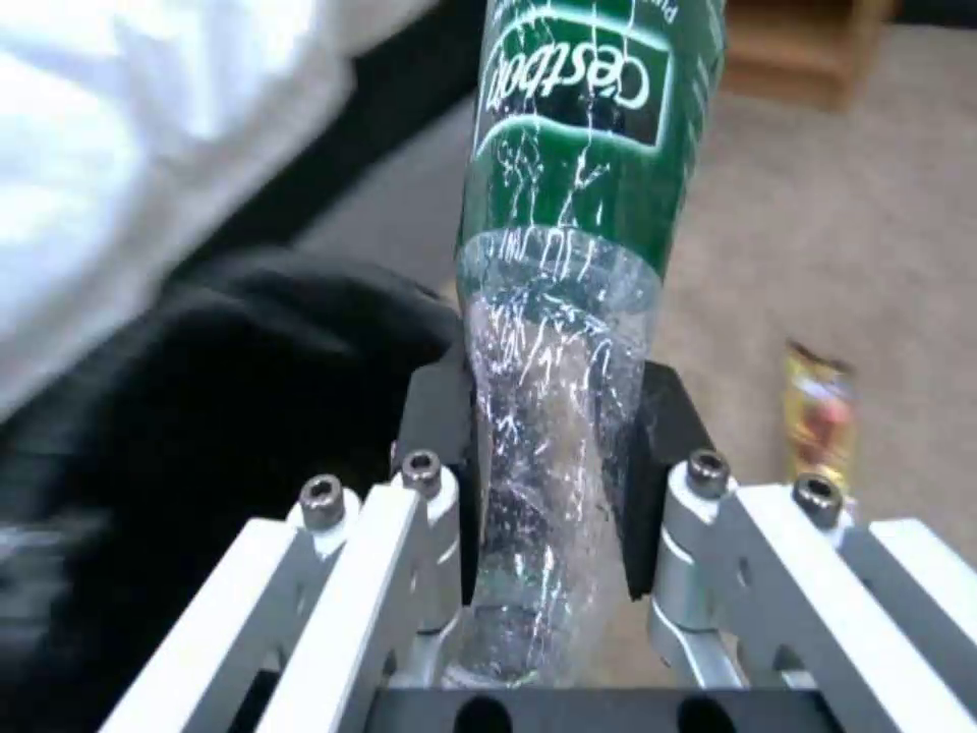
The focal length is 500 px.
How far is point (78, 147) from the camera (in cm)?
41.0
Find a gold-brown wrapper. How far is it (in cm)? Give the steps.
Pixel: (819, 400)
Edges: (786, 419), (854, 419)
Size in the image = 854 - 786 = 68 px
True size ~ 8.0 cm
Depth = focal length * true size / size in the image = 500 * 8.0 / 68 = 58.8 cm
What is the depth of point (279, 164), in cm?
55.8
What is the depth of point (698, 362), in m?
0.68
